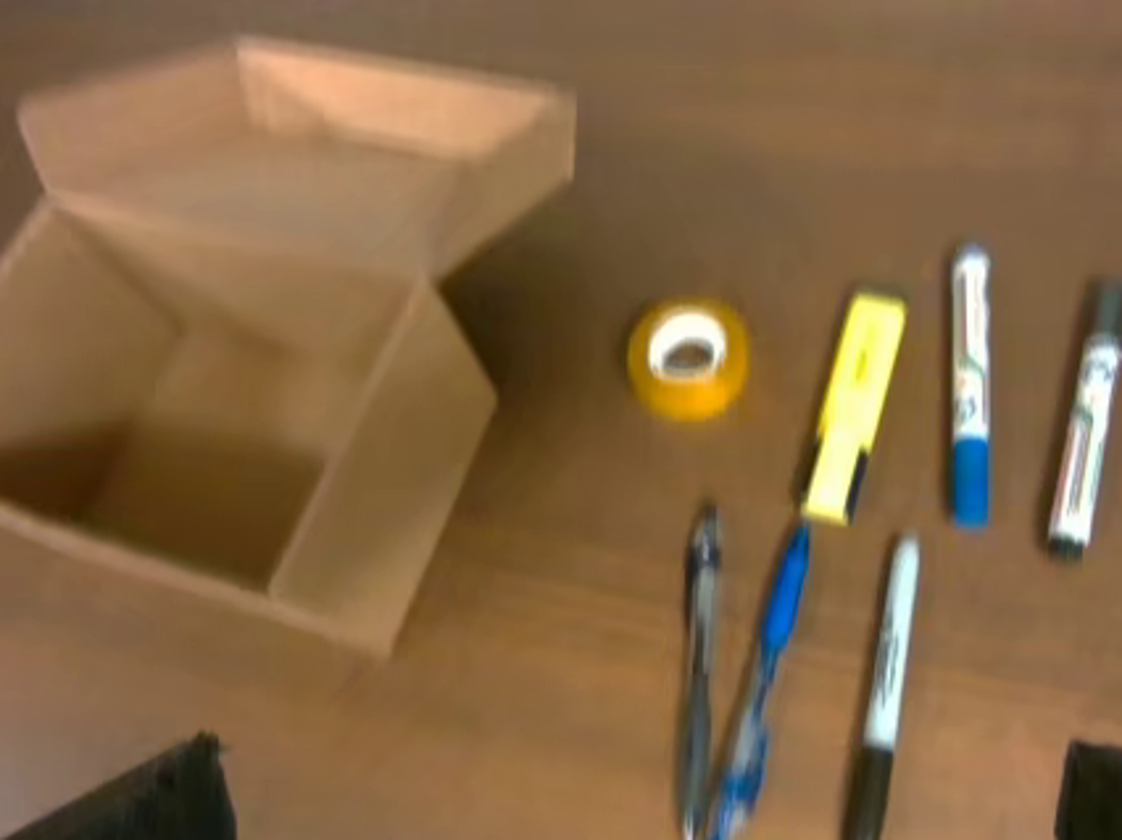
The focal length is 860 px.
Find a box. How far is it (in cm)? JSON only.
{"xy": [201, 404], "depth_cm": 44.4}
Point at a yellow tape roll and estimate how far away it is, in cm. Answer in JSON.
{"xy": [688, 351], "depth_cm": 41.7}
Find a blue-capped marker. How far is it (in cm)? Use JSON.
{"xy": [967, 470], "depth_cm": 36.9}
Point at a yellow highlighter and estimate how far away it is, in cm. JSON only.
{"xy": [875, 325], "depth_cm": 39.9}
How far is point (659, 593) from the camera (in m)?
0.377
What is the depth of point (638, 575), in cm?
38.1
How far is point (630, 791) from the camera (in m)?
0.347
